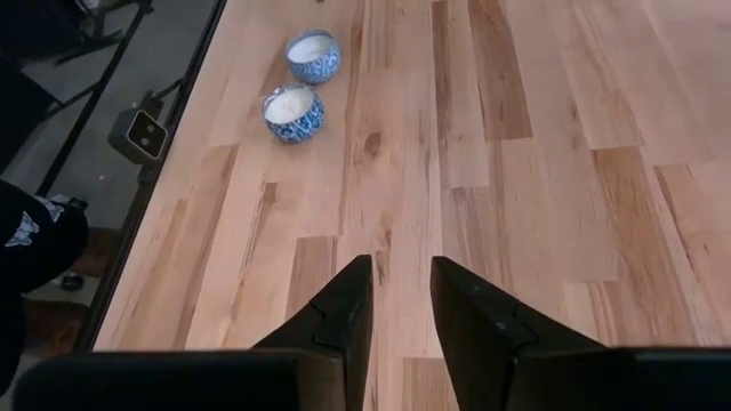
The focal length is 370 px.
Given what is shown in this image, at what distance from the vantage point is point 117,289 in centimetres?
35.9

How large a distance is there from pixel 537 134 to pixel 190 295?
1.169ft

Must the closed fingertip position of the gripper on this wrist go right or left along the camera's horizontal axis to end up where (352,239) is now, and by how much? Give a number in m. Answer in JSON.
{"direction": "left", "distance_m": 0.028}

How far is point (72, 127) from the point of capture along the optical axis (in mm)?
1935

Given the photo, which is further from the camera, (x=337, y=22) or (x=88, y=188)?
(x=88, y=188)

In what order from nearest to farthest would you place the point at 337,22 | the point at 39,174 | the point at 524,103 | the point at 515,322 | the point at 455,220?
the point at 515,322 → the point at 455,220 → the point at 524,103 → the point at 337,22 → the point at 39,174

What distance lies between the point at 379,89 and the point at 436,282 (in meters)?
0.352

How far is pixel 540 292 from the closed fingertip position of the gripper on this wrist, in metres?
0.211

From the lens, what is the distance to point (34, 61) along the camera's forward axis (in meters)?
2.331

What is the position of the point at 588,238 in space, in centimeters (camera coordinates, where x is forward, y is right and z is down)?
(29.0, 17.1, 2.5)

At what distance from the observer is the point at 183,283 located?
0.347 m

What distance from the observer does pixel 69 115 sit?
78.32 inches

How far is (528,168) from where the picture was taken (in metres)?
0.330

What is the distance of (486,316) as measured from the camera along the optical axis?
0.222 feet

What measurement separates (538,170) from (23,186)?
2.359m

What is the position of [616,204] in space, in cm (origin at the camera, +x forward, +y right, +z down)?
(29.8, 19.8, -0.1)

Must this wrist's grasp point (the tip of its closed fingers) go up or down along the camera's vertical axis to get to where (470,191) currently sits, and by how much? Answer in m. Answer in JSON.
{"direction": "up", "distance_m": 0.032}

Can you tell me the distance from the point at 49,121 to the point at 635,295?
267.3 cm

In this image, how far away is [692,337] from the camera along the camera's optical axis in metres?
0.245

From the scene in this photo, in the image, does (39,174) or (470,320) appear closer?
(470,320)

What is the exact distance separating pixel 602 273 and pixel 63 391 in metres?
0.317

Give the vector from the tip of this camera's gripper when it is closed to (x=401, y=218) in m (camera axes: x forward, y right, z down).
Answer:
(0.223, 0.016, -0.008)

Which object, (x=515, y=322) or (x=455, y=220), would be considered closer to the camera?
(x=515, y=322)

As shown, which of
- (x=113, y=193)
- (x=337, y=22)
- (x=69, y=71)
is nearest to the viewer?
(x=337, y=22)

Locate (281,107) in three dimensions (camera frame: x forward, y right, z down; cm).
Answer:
(38.4, -9.4, -10.3)

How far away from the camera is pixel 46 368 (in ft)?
0.110

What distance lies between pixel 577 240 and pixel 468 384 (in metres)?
0.257
